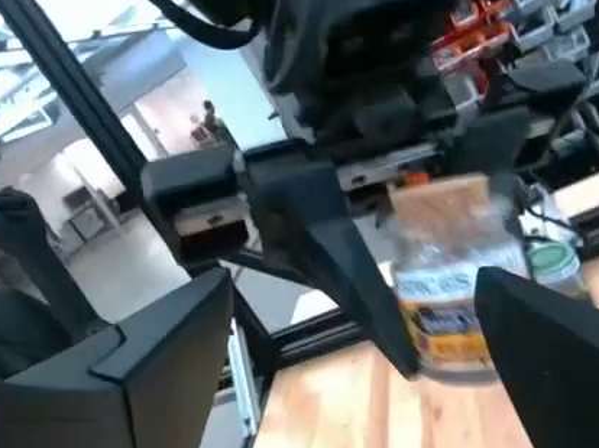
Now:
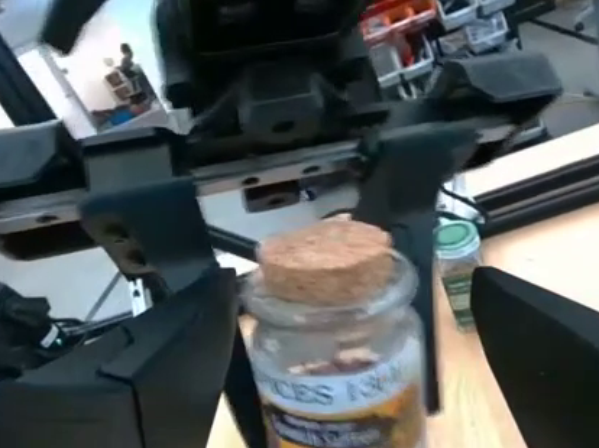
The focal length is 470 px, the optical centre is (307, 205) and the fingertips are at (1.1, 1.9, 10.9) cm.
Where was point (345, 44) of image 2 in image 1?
[420, 64]
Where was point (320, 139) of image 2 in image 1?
[408, 140]
